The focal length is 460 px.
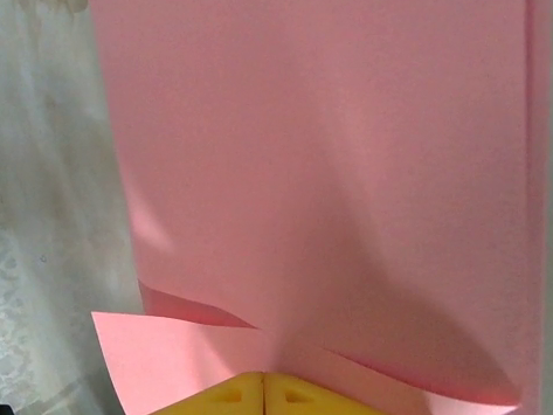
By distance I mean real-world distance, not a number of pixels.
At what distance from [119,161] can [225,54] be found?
5.0 centimetres

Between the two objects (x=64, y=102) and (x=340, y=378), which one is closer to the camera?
(x=340, y=378)

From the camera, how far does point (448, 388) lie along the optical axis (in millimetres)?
65

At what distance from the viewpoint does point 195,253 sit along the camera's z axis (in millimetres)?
103

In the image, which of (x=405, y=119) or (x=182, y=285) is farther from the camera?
(x=182, y=285)

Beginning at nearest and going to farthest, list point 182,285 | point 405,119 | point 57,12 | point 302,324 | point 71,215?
1. point 405,119
2. point 302,324
3. point 182,285
4. point 57,12
5. point 71,215

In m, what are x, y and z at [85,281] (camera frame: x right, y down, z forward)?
(-0.070, 0.027, 0.164)

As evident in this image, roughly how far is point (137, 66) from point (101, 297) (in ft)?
0.281

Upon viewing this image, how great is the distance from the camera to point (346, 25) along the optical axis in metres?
0.066

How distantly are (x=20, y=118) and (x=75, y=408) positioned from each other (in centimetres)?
13.2

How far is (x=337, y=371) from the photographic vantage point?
79 mm

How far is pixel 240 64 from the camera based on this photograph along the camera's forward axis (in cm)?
8.3

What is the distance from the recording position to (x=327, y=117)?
0.071 m

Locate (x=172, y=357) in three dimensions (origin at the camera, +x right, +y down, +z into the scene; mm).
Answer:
(-26, 38, 113)

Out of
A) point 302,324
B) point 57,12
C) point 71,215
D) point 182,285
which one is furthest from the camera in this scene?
point 71,215

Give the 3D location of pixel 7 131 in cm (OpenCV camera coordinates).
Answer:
(-12.0, -3.4, 20.0)

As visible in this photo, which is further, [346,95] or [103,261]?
[103,261]

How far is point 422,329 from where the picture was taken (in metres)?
0.066

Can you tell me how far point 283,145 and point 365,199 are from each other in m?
0.018

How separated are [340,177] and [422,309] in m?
0.023

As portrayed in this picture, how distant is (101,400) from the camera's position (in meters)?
0.177

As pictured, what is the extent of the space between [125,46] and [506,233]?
3.63 inches

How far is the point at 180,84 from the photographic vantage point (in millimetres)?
96
